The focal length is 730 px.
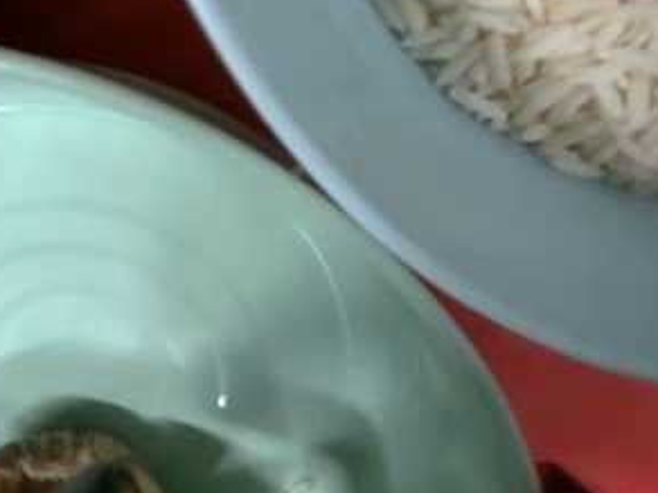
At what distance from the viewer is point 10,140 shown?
0.318 ft

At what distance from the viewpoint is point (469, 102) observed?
86 mm

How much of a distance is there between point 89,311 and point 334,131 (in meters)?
0.067

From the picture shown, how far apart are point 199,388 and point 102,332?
0.056 ft

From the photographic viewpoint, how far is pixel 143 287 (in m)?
0.107

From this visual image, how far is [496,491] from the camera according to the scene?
84 millimetres

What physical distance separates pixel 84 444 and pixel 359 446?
0.042 metres

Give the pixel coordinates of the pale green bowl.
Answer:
[282, 352]

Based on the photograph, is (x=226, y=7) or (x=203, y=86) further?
(x=203, y=86)

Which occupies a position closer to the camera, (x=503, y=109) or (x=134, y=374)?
(x=503, y=109)

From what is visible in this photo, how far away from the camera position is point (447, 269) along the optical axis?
0.060m

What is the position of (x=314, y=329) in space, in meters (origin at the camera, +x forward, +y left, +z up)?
(0.100, 0.002, -0.011)

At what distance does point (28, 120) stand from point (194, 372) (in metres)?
0.044

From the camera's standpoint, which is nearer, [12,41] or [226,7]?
[226,7]

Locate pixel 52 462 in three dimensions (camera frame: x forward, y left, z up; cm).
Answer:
(10.8, 4.1, -3.2)

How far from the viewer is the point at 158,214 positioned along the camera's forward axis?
0.327ft

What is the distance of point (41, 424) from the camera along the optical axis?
12.2 cm

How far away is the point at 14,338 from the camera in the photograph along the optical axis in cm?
11.6
